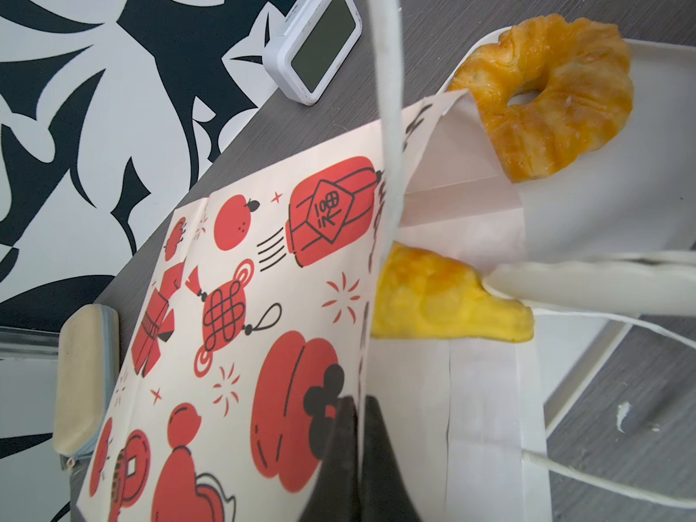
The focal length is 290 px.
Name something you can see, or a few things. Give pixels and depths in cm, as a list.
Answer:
- paper bag [243, 270]: 18.5 cm

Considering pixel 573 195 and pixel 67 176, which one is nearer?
pixel 573 195

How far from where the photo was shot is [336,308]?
0.419ft

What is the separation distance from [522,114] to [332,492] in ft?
0.825

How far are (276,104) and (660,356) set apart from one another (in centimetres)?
49.3

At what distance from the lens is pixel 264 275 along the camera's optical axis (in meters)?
0.170

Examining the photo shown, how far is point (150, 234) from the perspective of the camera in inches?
20.68

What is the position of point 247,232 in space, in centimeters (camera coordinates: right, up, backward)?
(-6.6, 1.8, -19.5)

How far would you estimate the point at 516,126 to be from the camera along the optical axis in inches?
8.28

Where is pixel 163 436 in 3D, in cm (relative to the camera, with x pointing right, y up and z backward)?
(-10.7, -9.5, -17.7)

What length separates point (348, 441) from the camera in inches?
2.96

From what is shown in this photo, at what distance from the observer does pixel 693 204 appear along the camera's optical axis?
0.587ft

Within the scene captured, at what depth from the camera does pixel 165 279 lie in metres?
0.240

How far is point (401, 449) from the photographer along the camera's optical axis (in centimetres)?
20.2

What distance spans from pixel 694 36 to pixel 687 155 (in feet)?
0.335

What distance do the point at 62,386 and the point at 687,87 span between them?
27.09 inches

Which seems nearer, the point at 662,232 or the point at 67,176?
the point at 662,232

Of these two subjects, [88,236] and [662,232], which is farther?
[88,236]
